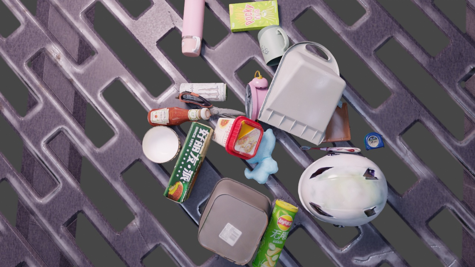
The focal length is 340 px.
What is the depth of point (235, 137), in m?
0.97
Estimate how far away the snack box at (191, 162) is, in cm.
104.1
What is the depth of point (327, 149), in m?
1.06
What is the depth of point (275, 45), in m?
1.01
